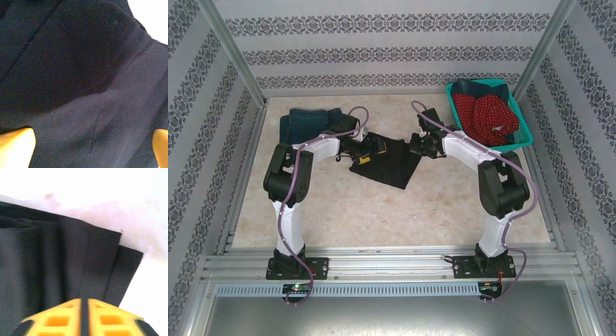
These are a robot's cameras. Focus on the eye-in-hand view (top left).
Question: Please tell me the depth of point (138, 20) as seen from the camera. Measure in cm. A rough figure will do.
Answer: Maybe 15 cm.

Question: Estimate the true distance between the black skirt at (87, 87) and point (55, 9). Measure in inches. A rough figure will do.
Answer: Straight line: 2 in.

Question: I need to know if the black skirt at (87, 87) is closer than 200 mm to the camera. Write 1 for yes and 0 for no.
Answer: 1

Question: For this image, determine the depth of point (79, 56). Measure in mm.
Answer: Somewhere near 103 mm.

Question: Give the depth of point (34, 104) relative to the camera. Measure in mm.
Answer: Roughly 90 mm.

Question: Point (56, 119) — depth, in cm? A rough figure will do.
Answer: 10 cm, roughly.

